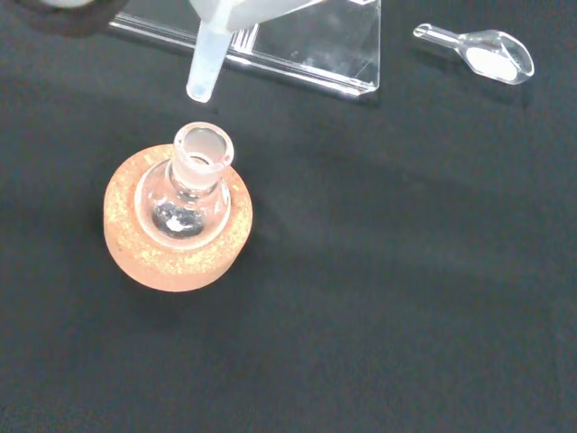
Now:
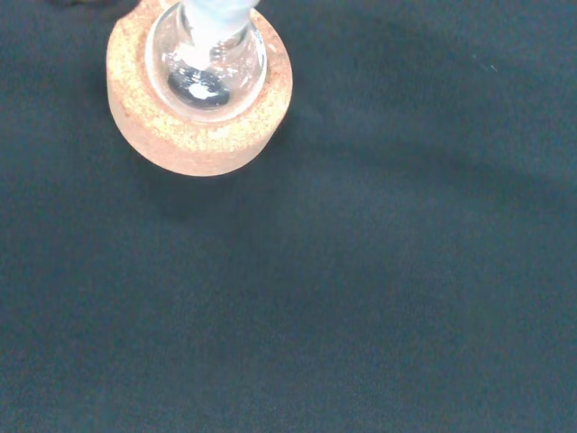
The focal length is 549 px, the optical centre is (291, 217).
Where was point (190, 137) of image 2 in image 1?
[170, 264]
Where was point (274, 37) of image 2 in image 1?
[237, 179]
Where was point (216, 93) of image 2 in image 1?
[191, 226]
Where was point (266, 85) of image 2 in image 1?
[231, 217]
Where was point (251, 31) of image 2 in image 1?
[216, 182]
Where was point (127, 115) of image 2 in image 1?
[120, 250]
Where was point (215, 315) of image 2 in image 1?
[193, 411]
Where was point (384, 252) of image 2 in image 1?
[336, 346]
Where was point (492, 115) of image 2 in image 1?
[421, 224]
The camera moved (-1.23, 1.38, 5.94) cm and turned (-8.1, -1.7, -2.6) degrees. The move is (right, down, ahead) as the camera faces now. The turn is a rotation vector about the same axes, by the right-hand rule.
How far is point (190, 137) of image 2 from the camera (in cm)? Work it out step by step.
Match in image 1: (170, 264)
Lens distortion: small
Without the rotation = (170, 264) rotated by (8.1, 1.7, 2.6) degrees = (187, 181)
Disparity in y = 181 - 137 = 44 px
Pixels from centre = 181 - 217 = -36 px
Depth = (focal length * move down - pixels from centre * move ahead) / disparity = (549 * 1.38 - (-36) * 5.94) / 44 = (757.62 - (-213.84)) / 44 = 971.46 / 44 = 22.1 cm
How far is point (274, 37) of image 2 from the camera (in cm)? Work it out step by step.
Match in image 1: (237, 179)
Lens distortion: small
Without the rotation = (237, 179) rotated by (8.1, 1.7, 2.6) degrees = (256, 98)
Disparity in y = 98 - 37 = 61 px
Pixels from centre = 98 - 217 = -119 px
Depth = (focal length * move down - pixels from centre * move ahead) / disparity = (549 * 1.38 - (-119) * 5.94) / 61 = (757.62 - (-706.86)) / 61 = 1464.48 / 61 = 24.0 cm
